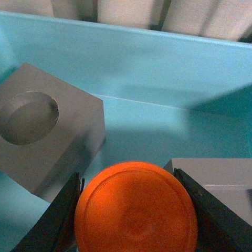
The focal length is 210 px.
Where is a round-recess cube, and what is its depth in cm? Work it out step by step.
Position in the image: (33, 128)
Edges: (2, 172), (67, 83)
Apparent size = sqrt((67 - 2)^2 + (172 - 83)^2) = 110 px
Real size ≈ 9.2 cm
Depth = focal length * real size / apparent size = 210 * 9.2 / 110 = 17.6 cm
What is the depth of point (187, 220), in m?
0.077
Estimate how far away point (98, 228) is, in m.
0.077
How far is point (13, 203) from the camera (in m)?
0.218
